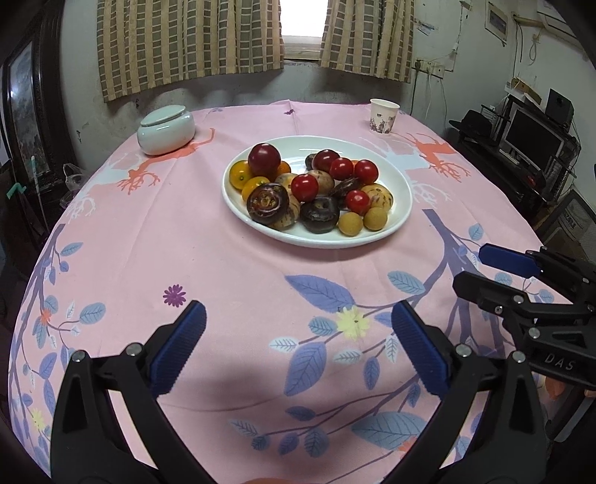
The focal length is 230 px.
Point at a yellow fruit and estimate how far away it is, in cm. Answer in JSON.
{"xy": [375, 219], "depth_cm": 24.7}
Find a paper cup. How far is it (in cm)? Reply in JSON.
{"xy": [383, 111], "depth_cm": 44.2}
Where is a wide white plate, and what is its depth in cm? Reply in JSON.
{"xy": [294, 148], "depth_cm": 37.2}
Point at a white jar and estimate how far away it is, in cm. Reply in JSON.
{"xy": [166, 128], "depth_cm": 37.2}
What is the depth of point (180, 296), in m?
0.20
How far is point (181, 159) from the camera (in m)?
0.38
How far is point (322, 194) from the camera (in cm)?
28.1
